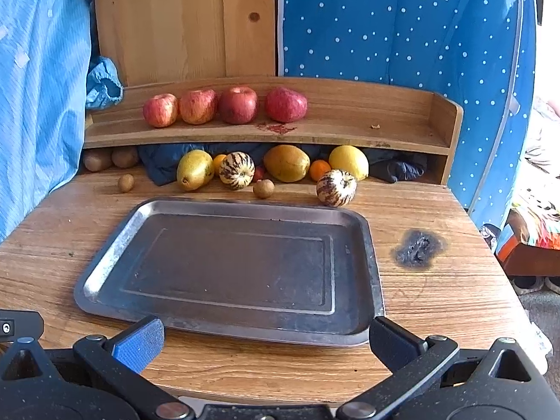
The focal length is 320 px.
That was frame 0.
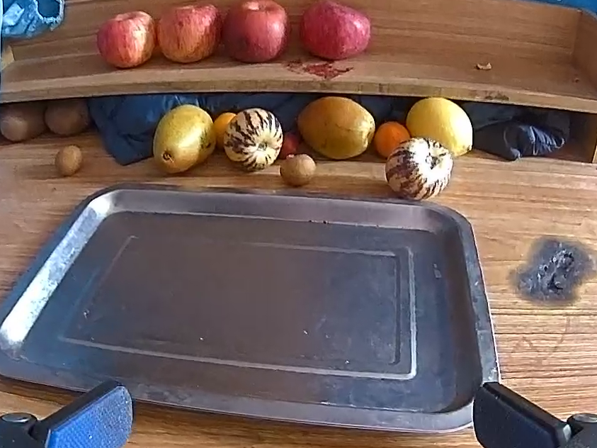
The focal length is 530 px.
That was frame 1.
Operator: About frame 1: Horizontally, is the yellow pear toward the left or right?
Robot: left
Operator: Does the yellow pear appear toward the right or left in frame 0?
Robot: left
